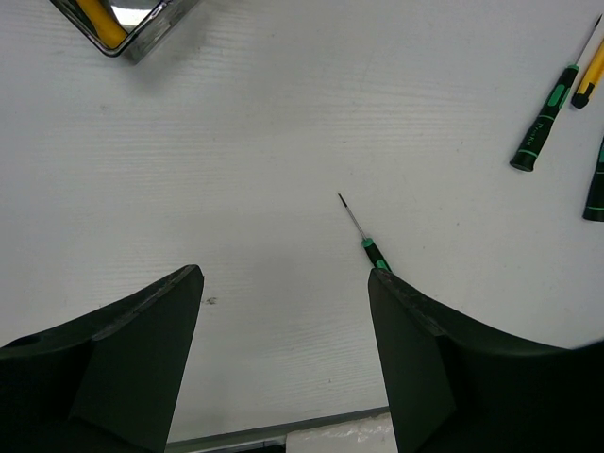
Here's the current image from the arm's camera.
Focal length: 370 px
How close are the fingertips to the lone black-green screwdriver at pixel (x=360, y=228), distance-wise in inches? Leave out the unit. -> 7.0
